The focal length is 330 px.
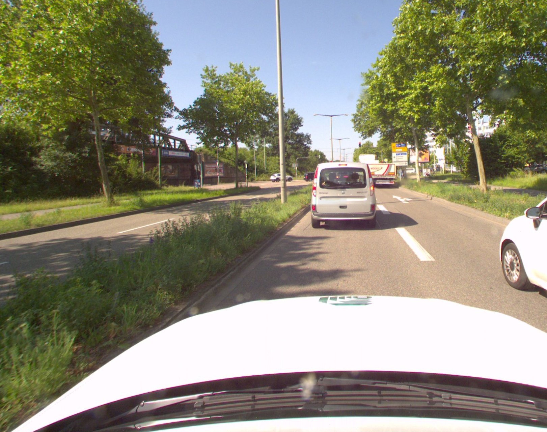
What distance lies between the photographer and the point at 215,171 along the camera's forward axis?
68347mm

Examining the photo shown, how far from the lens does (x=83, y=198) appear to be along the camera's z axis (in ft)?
96.1

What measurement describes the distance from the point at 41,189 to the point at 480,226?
30147 millimetres

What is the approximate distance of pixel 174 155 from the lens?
60.8 metres

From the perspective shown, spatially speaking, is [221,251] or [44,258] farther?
[44,258]

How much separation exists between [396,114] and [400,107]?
1599 millimetres

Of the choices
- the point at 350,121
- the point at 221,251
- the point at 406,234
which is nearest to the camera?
the point at 221,251

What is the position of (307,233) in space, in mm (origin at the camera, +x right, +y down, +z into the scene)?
(910, 437, 8232)

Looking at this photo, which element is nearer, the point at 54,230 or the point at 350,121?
the point at 54,230

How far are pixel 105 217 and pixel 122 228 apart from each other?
3.61 metres

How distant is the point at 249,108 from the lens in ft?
101

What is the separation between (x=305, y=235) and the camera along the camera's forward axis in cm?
795

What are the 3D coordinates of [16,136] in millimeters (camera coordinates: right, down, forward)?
(-20261, -6641, 30882)

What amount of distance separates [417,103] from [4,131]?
3307 centimetres

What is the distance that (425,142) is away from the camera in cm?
3973

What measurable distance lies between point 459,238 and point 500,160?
87.5 feet

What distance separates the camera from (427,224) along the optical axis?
8.80m

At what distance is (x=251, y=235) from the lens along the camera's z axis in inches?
275

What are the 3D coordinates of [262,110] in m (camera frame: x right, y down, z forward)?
(-0.98, -10.48, 32.84)

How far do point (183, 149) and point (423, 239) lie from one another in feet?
205

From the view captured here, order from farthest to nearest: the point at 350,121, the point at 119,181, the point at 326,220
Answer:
the point at 350,121, the point at 119,181, the point at 326,220

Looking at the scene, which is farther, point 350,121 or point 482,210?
point 350,121

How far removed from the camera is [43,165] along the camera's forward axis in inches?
1223
